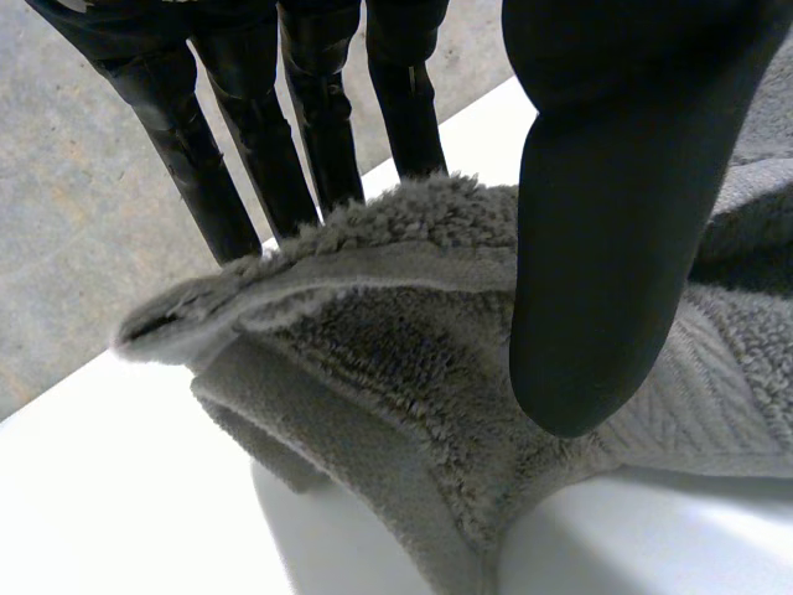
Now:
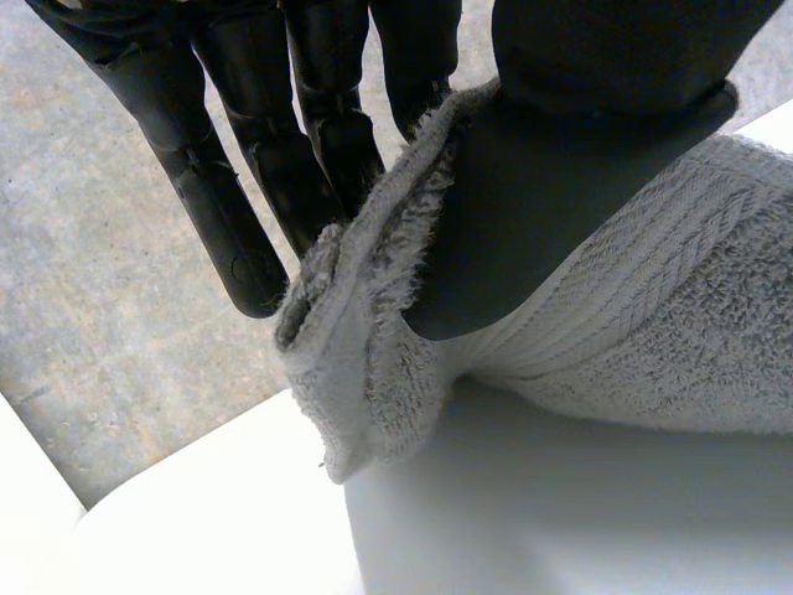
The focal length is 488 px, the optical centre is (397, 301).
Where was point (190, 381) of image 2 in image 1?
[51, 314]
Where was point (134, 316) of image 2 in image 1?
out of view
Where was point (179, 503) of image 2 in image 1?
[55, 434]
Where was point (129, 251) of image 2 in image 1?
out of view
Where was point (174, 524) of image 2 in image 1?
[51, 453]
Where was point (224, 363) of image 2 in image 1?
[88, 292]
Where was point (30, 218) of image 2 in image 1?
out of view
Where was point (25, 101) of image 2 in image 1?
out of view
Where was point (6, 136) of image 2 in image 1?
out of view
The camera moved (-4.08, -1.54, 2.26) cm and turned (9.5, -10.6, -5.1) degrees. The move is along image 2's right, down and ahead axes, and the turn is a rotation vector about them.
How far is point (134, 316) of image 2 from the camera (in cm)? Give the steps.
In image 1: out of view, so can't triangulate
Depth by eye ≈ 55.0 cm
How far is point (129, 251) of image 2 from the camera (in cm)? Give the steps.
In image 1: out of view, so can't triangulate
Depth by eye ≈ 54.3 cm
